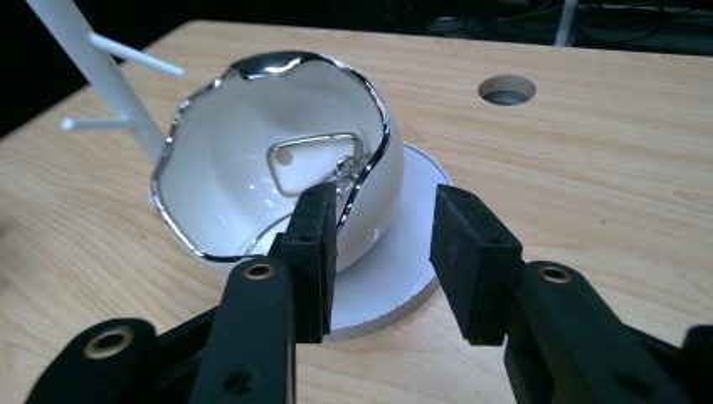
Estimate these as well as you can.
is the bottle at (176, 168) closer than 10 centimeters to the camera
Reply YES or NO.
bottle not found
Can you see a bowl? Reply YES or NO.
YES
